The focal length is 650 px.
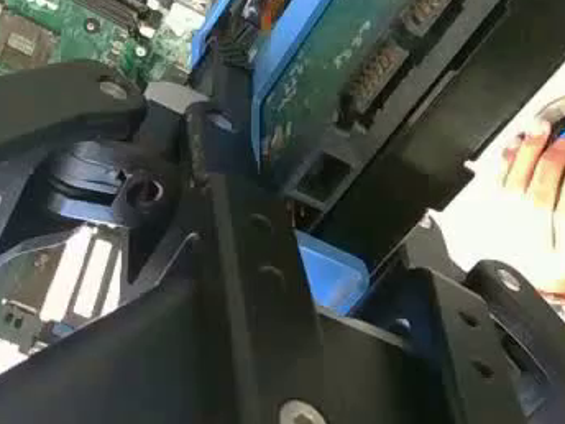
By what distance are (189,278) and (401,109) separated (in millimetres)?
46

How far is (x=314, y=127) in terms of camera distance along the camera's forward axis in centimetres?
11.2

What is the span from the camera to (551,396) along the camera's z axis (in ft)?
0.342

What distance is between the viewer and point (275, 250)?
0.085 meters

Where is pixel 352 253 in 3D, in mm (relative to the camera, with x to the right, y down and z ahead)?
(13, 8, 124)

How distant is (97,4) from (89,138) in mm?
358

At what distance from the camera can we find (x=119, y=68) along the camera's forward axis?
456mm

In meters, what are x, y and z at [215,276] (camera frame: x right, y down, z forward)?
(-0.008, 0.008, 0.079)

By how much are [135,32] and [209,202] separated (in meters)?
0.369

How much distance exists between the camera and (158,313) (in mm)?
75

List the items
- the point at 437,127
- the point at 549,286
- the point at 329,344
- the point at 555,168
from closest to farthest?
the point at 329,344 < the point at 437,127 < the point at 555,168 < the point at 549,286

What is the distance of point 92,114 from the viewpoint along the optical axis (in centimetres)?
10.0

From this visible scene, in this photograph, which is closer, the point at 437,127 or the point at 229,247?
the point at 229,247

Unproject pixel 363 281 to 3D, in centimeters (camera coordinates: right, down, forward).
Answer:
(1.5, 1.2, 12.1)

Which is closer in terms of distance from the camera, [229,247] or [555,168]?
[229,247]

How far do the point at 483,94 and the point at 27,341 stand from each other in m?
0.408

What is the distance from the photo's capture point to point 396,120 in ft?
0.355

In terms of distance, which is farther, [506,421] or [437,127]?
[437,127]

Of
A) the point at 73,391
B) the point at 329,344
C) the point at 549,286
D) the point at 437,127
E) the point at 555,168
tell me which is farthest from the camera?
the point at 549,286

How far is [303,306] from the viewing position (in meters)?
0.079

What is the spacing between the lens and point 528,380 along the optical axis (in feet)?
0.354

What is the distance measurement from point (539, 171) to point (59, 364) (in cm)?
47.2

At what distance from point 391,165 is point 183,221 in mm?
37
